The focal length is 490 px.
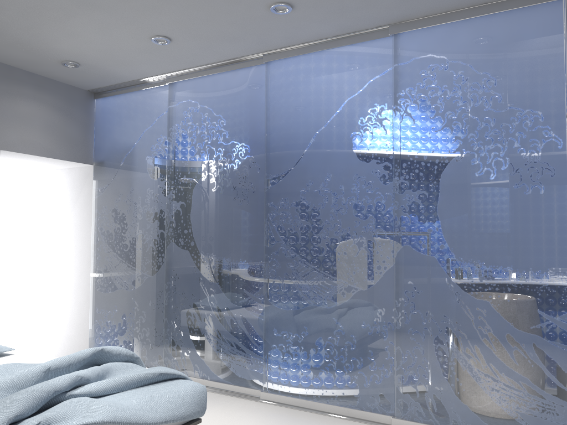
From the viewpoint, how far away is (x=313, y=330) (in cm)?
362

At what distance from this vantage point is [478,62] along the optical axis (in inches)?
122

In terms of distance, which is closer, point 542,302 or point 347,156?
point 542,302

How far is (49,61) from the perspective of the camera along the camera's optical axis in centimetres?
416

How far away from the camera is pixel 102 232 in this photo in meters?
4.88

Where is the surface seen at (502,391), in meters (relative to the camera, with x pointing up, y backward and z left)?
(-1.08, -2.95, -1.31)

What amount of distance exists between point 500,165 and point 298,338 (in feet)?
6.09

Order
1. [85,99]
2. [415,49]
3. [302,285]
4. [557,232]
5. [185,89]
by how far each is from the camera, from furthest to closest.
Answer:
[85,99] > [185,89] > [302,285] > [415,49] > [557,232]

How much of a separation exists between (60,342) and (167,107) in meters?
2.74

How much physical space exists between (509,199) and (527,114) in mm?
519

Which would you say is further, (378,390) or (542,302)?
(378,390)

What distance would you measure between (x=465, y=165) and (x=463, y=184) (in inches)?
4.9

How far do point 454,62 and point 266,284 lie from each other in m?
2.08

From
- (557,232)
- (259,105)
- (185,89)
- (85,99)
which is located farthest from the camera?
(85,99)

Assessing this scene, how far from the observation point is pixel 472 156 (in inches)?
122

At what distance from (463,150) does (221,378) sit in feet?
8.50

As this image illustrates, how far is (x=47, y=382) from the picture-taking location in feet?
7.46

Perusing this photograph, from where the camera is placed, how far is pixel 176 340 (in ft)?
14.1

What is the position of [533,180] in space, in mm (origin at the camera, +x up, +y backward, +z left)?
(193, -2921, -1487)

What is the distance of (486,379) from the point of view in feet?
9.82

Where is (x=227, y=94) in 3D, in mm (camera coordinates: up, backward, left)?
(995, -4154, 471)

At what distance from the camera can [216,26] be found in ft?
11.4

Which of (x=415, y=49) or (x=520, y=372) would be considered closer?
(x=520, y=372)
